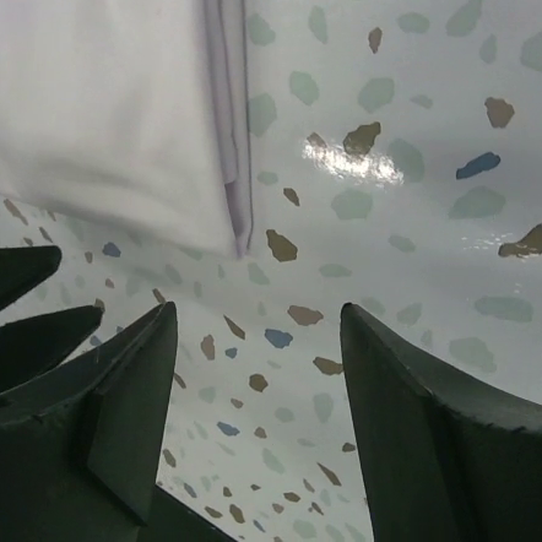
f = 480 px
Relative to the gripper, the white cloth near (96,64) is on the left.
The fingertips would draw level with the white cloth near (96,64) after a forward move of 140 mm.
